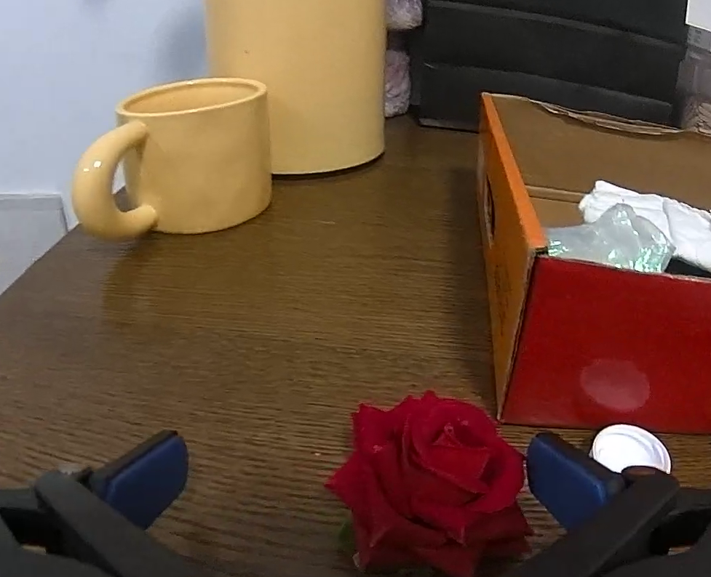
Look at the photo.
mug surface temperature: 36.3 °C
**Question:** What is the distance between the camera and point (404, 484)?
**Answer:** 13.7 centimetres

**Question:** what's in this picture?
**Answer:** A dark wooden tabletop with a red flower between two blue-padded gripper fingers, a yellow mug beside a larger yellow container, a white cap, and an open red and orange box holding white and clear plastic-looking items.

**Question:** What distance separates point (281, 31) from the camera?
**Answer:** 33.4 centimetres

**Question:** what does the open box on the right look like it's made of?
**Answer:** cardboard

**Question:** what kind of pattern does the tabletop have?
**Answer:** wood grain

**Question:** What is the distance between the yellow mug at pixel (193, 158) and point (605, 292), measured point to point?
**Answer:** 22.9 centimetres

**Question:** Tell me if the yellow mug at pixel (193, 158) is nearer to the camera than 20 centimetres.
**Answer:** No

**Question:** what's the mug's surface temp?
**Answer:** The mug's surface temperature is 36.3 °C.

